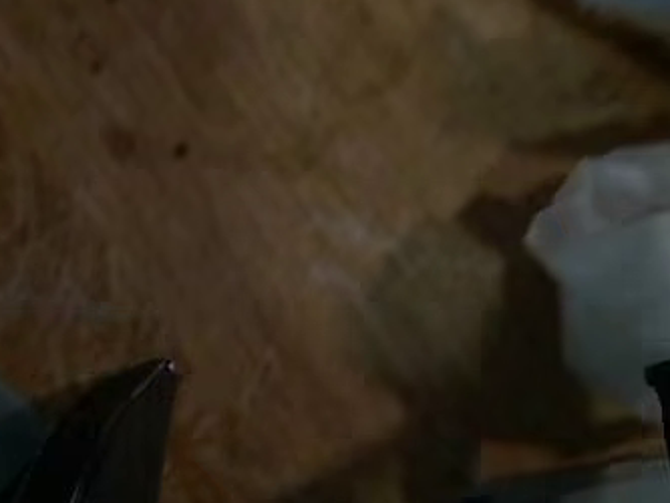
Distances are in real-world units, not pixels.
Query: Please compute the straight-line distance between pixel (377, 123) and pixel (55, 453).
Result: Approx. 3 in
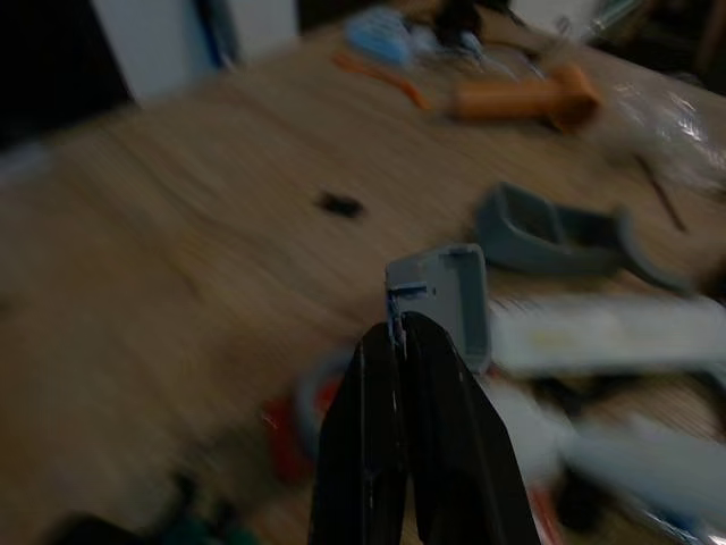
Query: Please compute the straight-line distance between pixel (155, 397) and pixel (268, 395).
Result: Approx. 2 in
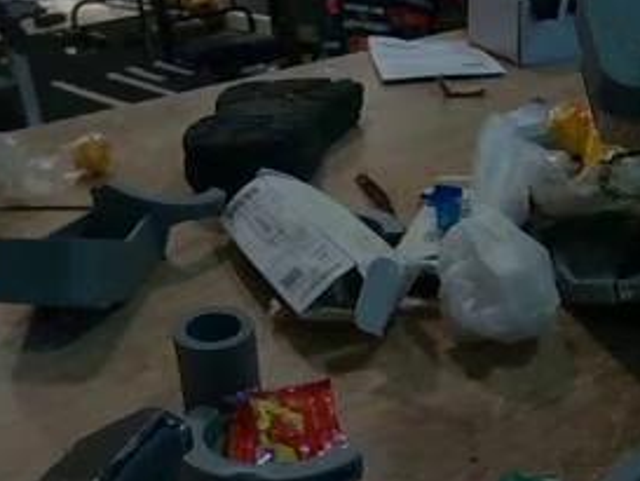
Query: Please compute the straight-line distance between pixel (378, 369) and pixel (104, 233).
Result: Approx. 7 in
